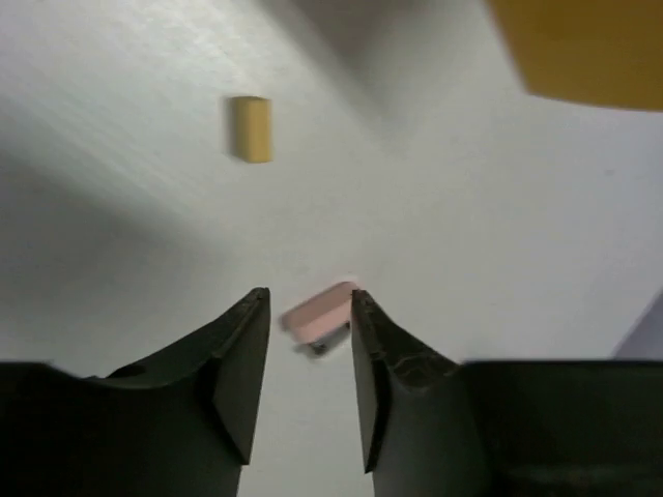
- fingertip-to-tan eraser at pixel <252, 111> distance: 11.0 cm
